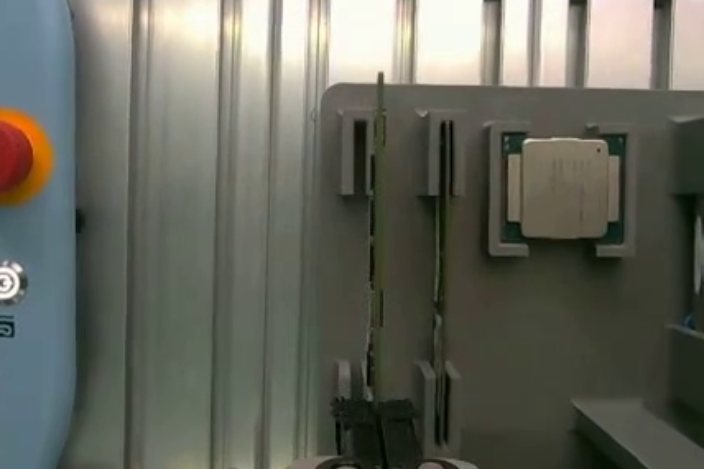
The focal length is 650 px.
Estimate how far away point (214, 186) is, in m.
0.296
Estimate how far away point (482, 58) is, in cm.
30.0
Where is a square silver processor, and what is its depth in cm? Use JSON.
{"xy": [563, 175], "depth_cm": 27.8}
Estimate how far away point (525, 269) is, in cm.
29.2
